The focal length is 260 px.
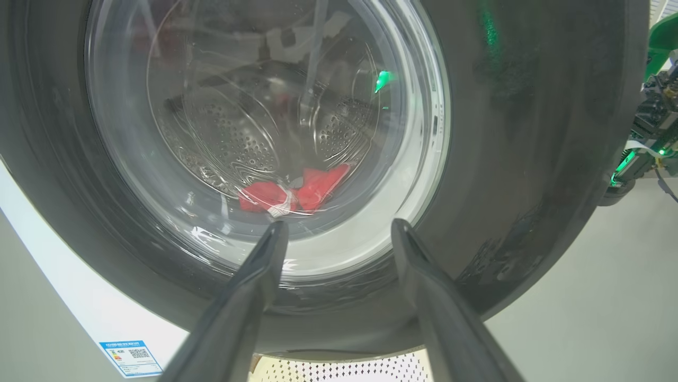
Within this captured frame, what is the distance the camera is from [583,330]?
1.799 feet

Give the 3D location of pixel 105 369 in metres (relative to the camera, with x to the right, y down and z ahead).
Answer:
(-0.419, 0.330, 0.430)

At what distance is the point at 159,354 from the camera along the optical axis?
0.401 m

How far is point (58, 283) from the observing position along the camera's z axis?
1.007 ft

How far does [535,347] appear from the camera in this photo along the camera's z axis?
52.1cm

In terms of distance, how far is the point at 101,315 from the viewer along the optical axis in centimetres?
34.3

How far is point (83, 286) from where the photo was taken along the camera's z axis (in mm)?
316

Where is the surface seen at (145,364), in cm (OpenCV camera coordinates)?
(-32.4, 30.1, 41.1)

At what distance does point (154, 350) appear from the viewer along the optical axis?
39.7 cm

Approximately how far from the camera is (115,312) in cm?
34.6

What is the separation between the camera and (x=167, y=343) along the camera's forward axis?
392 millimetres
